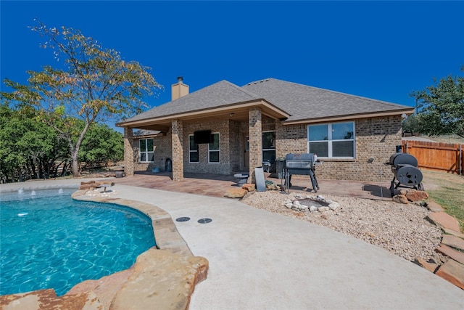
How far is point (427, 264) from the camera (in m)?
2.533
